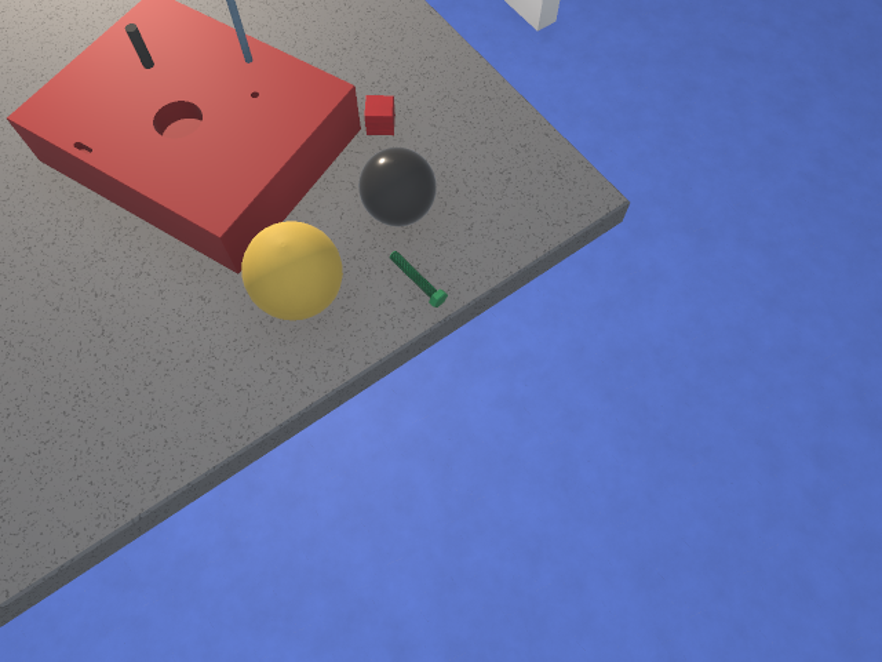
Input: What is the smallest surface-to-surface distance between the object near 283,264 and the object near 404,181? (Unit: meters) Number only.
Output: 0.040
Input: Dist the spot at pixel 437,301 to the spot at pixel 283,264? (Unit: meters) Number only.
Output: 0.111
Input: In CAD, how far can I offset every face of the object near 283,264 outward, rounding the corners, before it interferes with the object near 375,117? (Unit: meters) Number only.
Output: 0.120
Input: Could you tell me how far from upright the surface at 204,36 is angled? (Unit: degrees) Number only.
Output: 90
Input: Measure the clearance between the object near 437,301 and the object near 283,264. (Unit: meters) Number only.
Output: 0.040
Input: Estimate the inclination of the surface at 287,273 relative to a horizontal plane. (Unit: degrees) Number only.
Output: 34
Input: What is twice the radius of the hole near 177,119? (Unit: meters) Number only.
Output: 0.036
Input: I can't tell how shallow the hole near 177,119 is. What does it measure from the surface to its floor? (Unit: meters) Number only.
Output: 0.018
